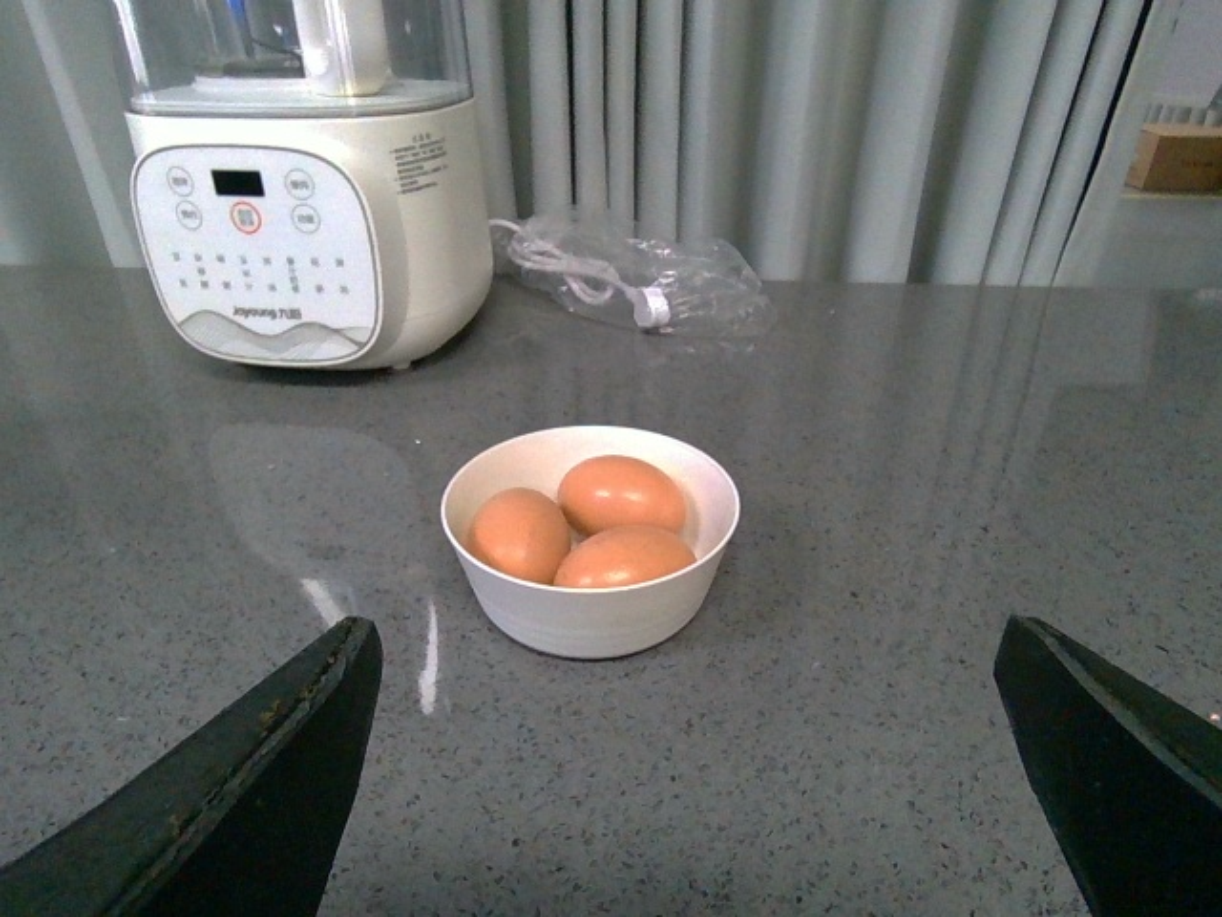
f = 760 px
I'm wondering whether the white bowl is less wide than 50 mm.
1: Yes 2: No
2
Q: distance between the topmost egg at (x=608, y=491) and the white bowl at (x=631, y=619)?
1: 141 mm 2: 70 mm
2
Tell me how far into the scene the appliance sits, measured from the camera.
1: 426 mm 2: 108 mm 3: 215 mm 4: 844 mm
1
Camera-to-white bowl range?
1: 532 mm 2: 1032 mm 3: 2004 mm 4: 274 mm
4
